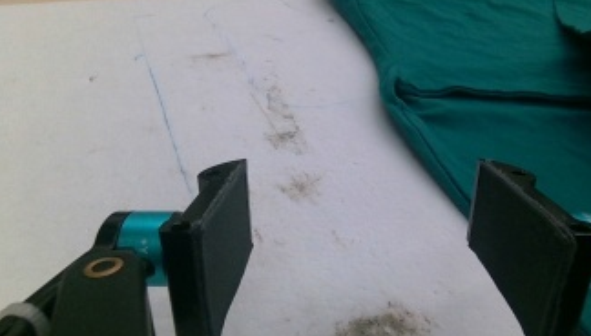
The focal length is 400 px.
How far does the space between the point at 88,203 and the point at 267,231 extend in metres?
0.075

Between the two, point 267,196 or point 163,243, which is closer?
point 163,243

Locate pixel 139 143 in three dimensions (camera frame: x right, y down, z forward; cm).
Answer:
(-7.4, -1.2, 19.7)

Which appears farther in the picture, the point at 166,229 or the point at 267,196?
the point at 267,196

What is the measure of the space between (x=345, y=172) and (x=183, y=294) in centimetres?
12.0

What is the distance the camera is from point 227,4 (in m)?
0.338

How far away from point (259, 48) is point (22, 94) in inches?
5.52

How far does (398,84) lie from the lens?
222 mm

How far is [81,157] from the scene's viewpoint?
0.189m

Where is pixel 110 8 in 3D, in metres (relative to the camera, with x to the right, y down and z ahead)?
(-0.142, -0.123, 0.321)

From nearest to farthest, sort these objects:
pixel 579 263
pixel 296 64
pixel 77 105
pixel 579 263, pixel 77 105, pixel 296 64

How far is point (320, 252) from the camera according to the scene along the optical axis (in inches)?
5.87

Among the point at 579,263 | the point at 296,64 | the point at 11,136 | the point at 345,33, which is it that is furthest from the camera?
the point at 345,33

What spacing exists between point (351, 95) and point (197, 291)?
18.1 centimetres

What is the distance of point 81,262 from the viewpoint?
0.070 metres

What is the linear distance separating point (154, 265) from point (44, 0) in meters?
0.340

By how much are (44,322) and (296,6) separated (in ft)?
1.060

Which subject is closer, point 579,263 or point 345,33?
point 579,263

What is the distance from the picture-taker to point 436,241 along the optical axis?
15.3cm

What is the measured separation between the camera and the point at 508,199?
0.086 metres

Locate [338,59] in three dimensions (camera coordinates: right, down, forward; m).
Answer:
(0.030, -0.073, 0.271)

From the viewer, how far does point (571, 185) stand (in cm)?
17.6

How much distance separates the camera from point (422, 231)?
15.8cm
